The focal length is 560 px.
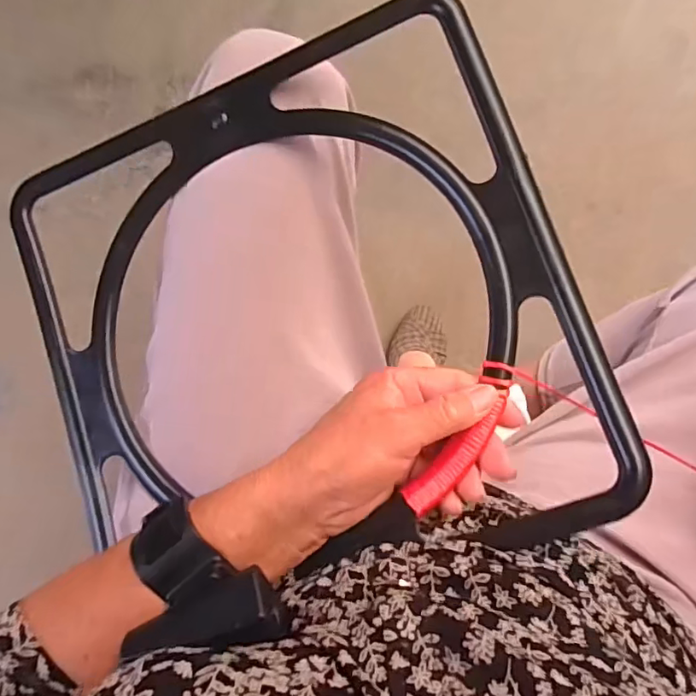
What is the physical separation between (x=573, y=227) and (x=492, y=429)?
71.2 cm

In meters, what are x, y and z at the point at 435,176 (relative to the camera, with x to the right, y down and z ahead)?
(0.053, -0.102, 0.337)

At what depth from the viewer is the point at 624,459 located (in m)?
0.281

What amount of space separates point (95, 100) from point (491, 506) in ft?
3.227

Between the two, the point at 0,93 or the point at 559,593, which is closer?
the point at 559,593

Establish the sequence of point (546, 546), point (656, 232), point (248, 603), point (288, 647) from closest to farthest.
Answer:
1. point (288, 647)
2. point (248, 603)
3. point (546, 546)
4. point (656, 232)

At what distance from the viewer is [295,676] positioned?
0.646ft

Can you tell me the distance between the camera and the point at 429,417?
28.6cm

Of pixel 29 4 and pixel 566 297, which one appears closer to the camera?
pixel 566 297

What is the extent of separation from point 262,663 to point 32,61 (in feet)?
3.930

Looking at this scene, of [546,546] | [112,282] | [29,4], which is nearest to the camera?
[546,546]

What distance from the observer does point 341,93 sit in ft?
1.394

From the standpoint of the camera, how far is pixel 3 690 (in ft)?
0.840

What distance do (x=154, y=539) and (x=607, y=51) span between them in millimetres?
1016

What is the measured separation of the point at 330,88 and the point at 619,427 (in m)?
0.302

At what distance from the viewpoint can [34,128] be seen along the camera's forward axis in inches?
38.31

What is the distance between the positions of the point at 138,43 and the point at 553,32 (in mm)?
696

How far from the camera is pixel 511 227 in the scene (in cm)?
32.1

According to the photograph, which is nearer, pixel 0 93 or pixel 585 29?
pixel 585 29

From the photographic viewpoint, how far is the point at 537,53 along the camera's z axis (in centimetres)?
94.9

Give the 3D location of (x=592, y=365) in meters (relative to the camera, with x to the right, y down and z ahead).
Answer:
(0.133, 0.010, 0.296)

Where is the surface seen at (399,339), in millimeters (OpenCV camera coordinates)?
(76, -11, 800)

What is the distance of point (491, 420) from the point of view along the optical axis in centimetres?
30.7
